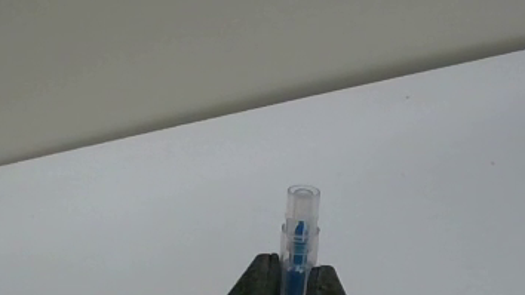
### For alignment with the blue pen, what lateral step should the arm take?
1 mm to the right, more or less.

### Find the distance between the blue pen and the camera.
The depth is 139 mm.

